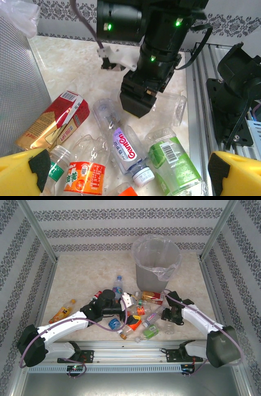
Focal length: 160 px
Centering the tool tip on the purple-labelled bottle at 122,147 calls for a sideways translation of 1.1 cm to the left.
Along the gripper's pointing direction, the purple-labelled bottle at 122,147 lies ahead of the fingertips by 13.5 cm.
